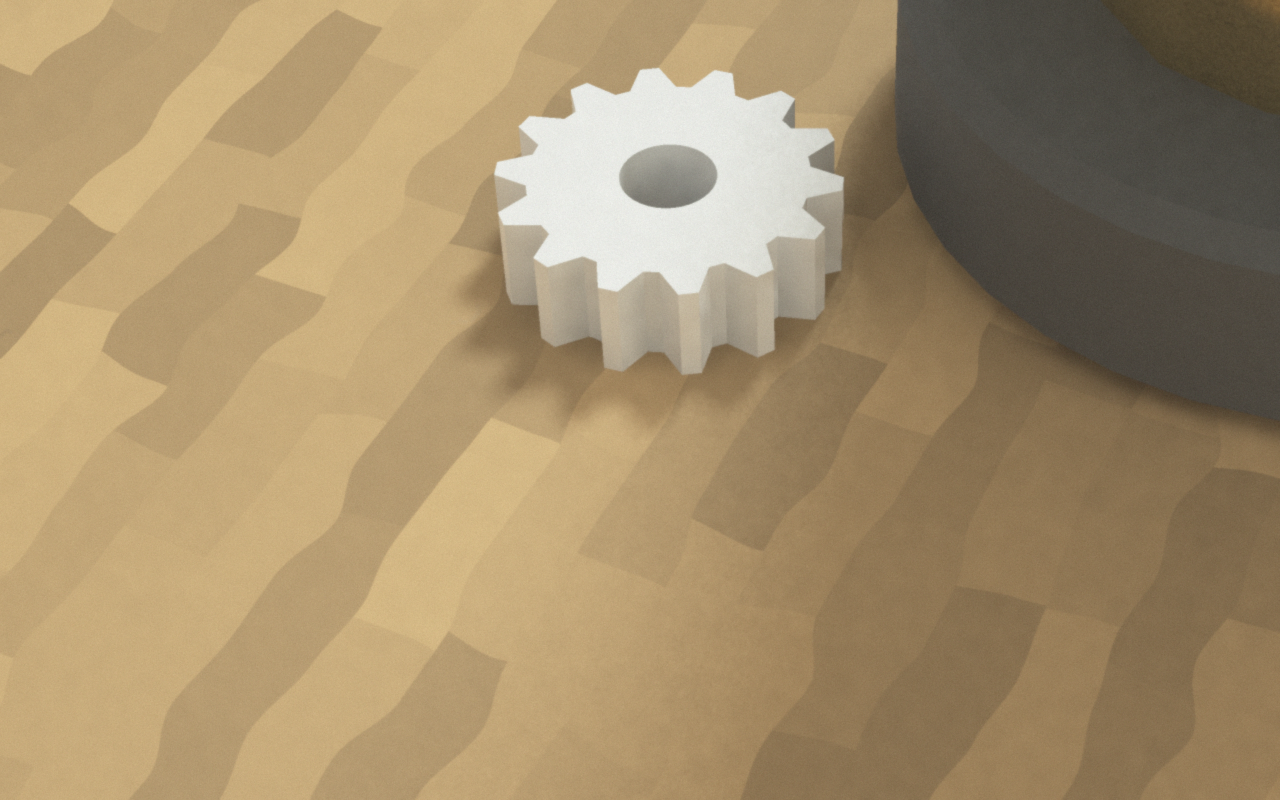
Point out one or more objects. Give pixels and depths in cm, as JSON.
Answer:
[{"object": "gear", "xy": [684, 258], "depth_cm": 38.5}]

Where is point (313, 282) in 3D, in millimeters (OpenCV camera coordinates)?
(-51, -18, 409)

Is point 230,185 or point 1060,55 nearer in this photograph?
point 1060,55

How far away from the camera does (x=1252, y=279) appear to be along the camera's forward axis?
0.36 meters

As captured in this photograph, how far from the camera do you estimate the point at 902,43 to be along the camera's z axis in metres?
0.40

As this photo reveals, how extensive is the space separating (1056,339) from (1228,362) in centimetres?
2.8

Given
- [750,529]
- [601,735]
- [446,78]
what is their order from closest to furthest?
[601,735] < [750,529] < [446,78]

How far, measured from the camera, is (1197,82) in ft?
1.24

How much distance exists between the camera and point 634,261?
1.263ft

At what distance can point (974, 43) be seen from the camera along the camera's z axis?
15.25 inches

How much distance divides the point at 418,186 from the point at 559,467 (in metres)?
0.07

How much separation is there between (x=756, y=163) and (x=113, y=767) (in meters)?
0.13

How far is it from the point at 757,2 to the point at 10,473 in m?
0.15

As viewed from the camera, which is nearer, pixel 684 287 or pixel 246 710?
pixel 246 710

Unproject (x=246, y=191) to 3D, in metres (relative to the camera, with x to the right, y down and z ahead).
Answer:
(-0.064, -0.034, 0.425)

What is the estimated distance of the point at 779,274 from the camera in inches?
15.46

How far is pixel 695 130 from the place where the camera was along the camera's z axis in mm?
405

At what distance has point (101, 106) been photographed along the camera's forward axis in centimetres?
44.3
